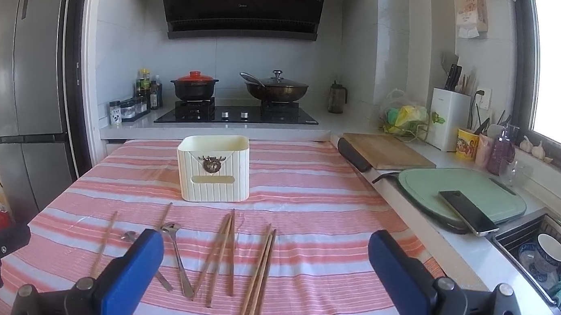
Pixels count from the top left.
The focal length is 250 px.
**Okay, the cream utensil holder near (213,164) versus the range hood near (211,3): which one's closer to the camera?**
cream utensil holder

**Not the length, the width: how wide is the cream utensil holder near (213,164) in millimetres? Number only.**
156

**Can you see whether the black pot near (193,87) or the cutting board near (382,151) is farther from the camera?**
black pot

